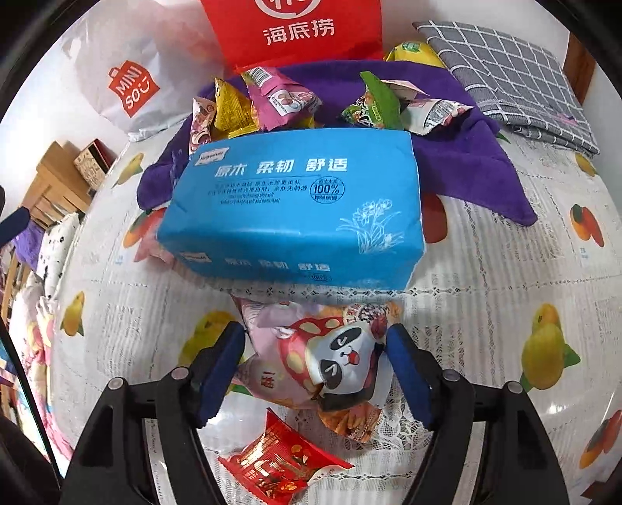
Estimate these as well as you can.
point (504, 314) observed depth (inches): 5
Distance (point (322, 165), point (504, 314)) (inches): 6
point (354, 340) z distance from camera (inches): 4
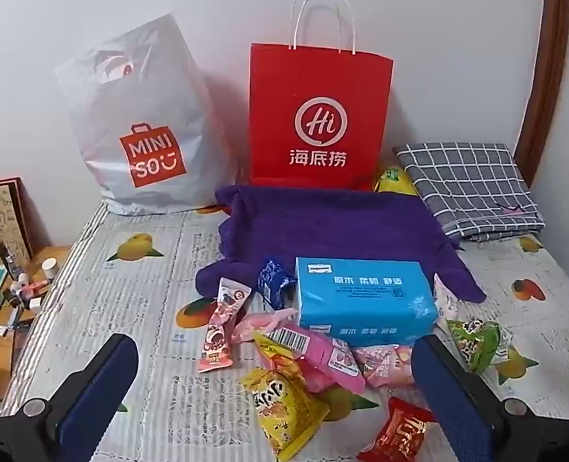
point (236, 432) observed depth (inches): 10
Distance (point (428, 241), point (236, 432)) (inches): 16
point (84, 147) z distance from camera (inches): 18
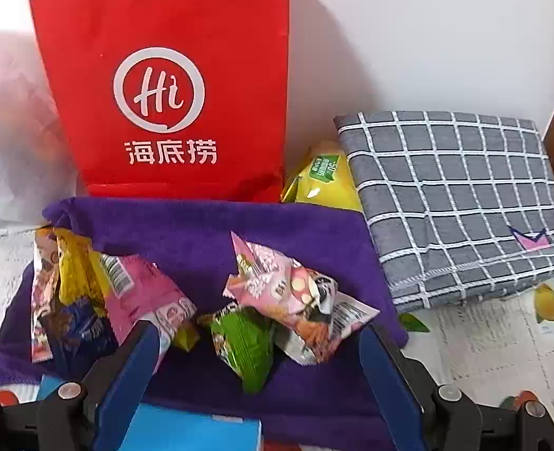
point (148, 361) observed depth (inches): 4
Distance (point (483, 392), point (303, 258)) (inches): 9
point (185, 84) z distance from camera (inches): 10
